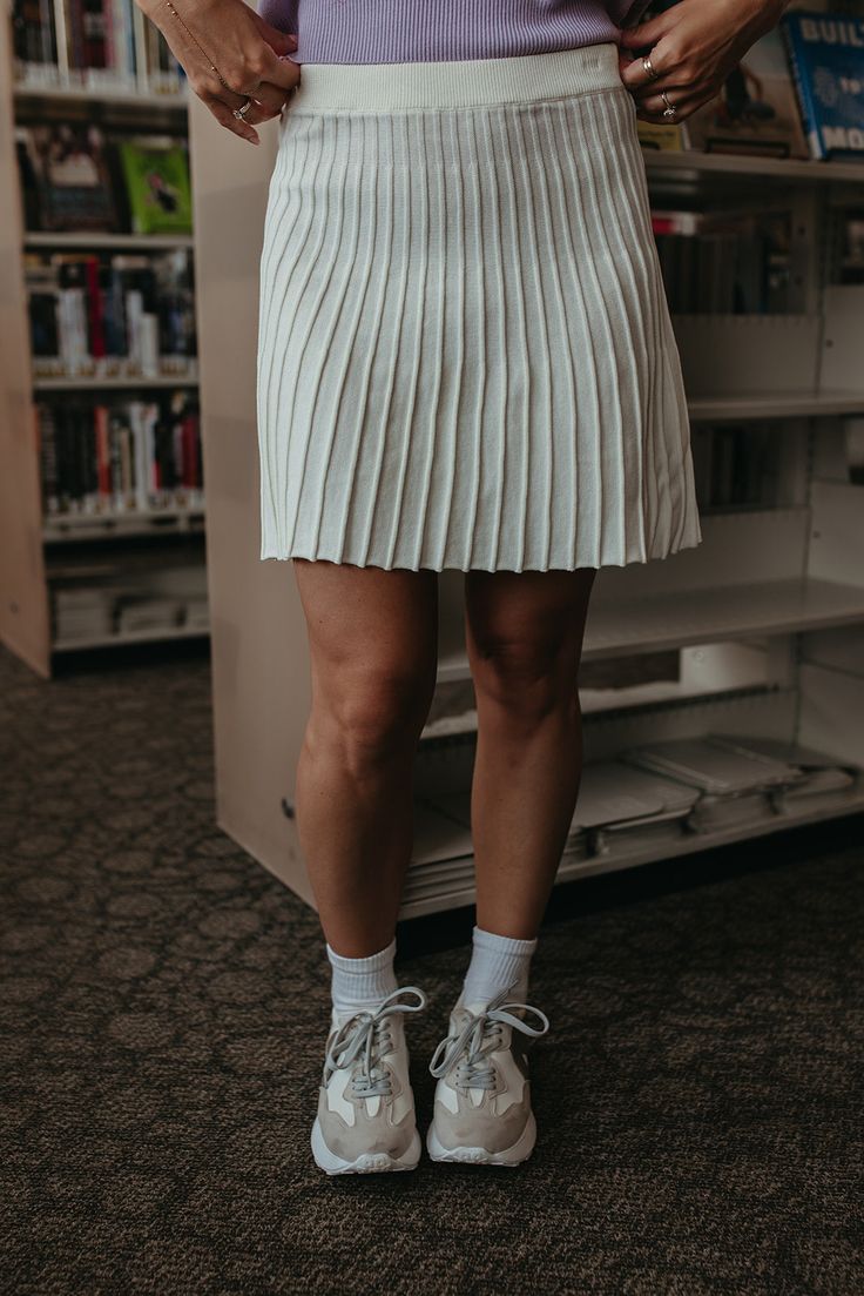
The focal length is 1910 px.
* **breadth of the white crew sock at pixel (497, 967):** 7 centimetres
* **breadth of the beige sneaker at pixel (368, 1092):** 8 centimetres
* **breadth of the cream pleated mini skirt:** 34 centimetres
